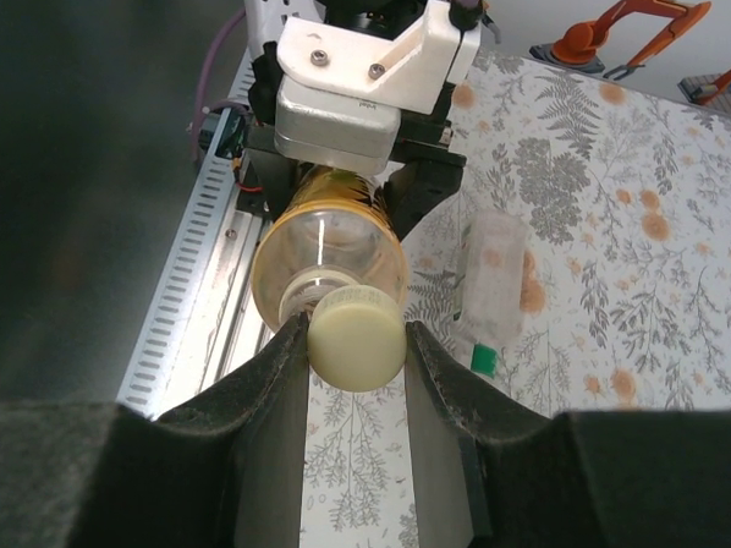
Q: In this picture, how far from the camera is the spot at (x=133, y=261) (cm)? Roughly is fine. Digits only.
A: 48
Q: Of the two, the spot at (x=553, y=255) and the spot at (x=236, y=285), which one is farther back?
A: spot at (x=553, y=255)
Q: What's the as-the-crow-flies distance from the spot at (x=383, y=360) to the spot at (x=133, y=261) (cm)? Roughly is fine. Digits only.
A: 42
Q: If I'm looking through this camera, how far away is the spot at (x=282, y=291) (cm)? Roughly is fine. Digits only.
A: 17
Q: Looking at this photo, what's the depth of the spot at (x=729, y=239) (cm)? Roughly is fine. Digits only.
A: 63
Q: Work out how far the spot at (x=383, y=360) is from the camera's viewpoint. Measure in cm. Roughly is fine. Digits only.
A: 14
